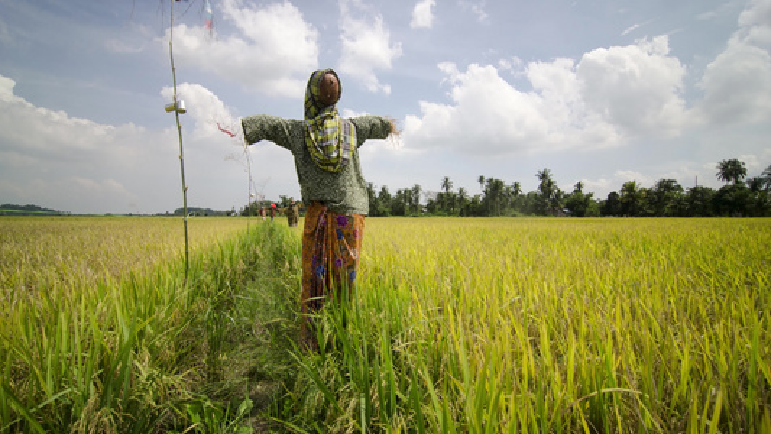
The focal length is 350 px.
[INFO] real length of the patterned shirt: 0.92 m
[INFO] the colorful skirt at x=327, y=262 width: 0.36 m
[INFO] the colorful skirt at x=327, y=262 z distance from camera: 2.31 m
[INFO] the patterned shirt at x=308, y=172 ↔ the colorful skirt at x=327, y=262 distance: 0.60 m
